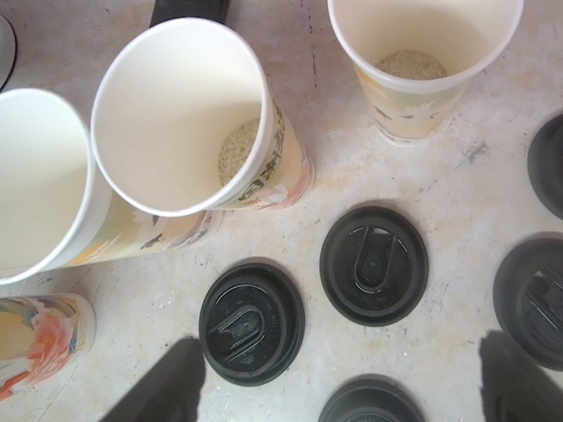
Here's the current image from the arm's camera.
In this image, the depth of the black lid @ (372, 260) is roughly 30cm.
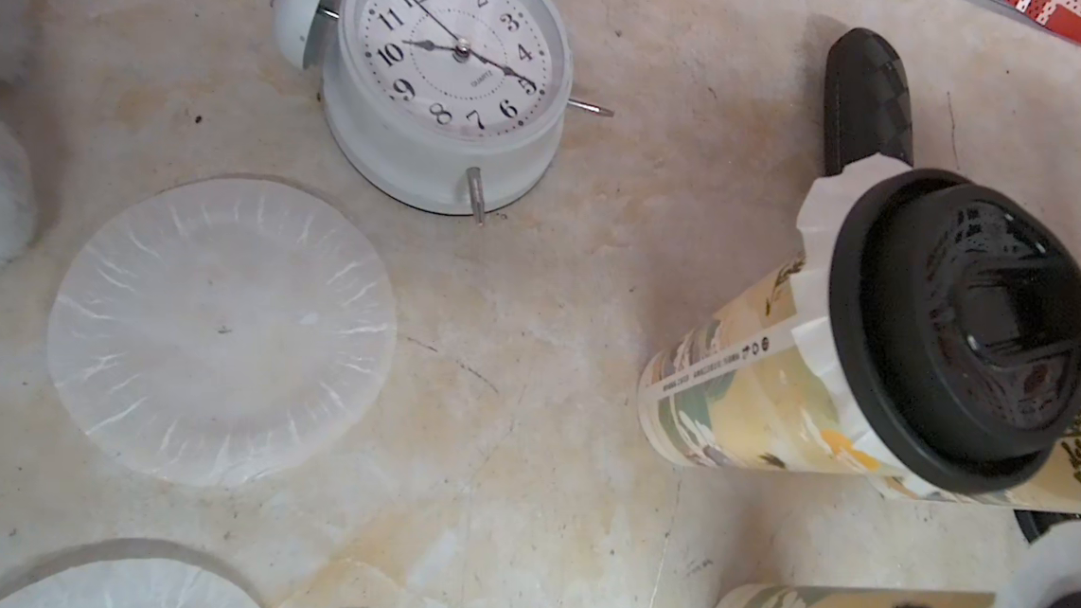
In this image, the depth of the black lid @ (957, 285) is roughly 17cm.
